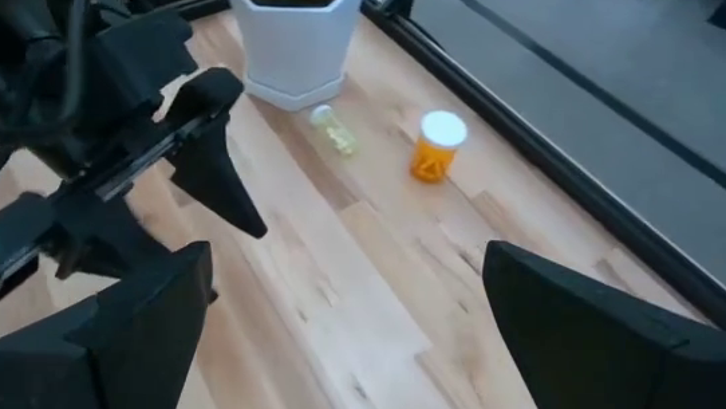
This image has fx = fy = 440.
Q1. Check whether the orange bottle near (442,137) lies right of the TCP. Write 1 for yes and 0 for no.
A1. 1

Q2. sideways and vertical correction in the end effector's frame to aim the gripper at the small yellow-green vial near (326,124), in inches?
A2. 0.2 inches right, 2.2 inches down.

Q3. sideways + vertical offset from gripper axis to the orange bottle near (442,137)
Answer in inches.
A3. 4.5 inches right, 1.9 inches down.

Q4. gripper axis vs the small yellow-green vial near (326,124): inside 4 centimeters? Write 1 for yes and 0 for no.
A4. 0

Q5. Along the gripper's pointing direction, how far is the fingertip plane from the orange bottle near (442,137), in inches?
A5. Approx. 12.2 inches.

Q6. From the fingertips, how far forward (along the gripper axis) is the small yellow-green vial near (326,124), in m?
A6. Approx. 0.403 meters.

